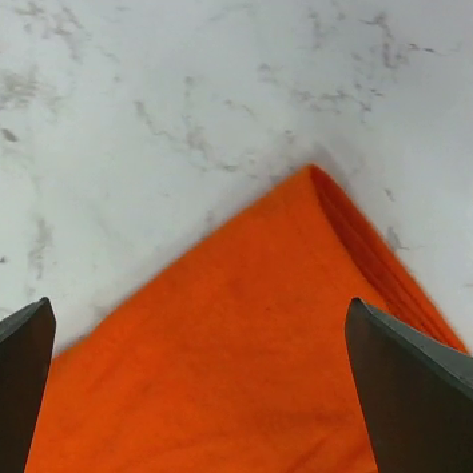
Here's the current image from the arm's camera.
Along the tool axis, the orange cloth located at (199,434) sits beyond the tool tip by 3.1 cm.
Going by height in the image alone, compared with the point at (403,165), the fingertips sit lower.
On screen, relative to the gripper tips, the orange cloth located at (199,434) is lower.
